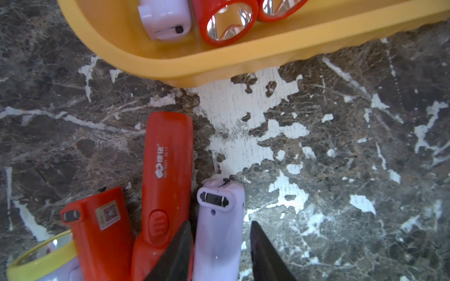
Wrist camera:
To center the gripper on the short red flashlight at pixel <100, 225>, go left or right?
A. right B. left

B

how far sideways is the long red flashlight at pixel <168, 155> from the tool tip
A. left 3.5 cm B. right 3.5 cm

A

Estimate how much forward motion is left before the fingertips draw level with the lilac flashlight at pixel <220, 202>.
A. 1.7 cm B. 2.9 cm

A

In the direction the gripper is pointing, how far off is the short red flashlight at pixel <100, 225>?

1.2 cm

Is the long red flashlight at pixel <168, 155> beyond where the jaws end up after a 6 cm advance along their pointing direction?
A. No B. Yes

A

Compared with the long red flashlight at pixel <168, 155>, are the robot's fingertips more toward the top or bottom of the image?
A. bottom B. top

A

